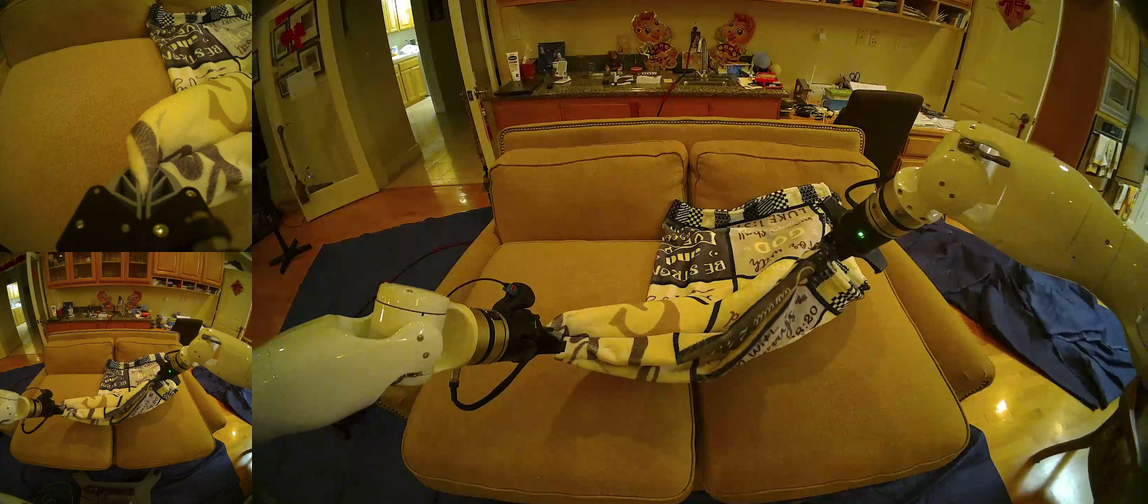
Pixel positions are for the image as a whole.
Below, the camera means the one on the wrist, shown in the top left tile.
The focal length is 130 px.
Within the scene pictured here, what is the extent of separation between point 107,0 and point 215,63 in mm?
408

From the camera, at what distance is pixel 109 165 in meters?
0.228

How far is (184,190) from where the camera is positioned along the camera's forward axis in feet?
0.246

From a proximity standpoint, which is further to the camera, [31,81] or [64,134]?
[31,81]

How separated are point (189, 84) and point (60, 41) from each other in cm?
44.2

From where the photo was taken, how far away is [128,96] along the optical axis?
30.2cm

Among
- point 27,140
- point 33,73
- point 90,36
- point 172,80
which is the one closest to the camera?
point 27,140

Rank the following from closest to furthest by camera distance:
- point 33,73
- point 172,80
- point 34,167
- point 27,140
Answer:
point 34,167, point 27,140, point 172,80, point 33,73

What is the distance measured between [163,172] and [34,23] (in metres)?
0.596

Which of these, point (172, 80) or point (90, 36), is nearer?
point (172, 80)

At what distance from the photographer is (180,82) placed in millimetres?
305

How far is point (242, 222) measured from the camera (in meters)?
0.190

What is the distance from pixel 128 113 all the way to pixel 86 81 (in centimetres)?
13.7

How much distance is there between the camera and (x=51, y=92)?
0.315 meters

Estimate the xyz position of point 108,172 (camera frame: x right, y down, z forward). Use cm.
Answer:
(-2.9, 7.8, 22.3)

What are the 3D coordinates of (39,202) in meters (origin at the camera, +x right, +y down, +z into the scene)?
(-0.145, 0.124, 0.204)

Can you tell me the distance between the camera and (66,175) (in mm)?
223

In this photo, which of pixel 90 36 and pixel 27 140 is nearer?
pixel 27 140

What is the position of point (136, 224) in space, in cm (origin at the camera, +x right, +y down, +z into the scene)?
(0.4, 4.5, 5.6)

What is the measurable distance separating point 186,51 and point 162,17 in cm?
24.0

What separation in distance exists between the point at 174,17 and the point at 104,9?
0.913 feet

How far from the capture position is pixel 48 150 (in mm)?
247

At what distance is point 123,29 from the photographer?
0.452 meters
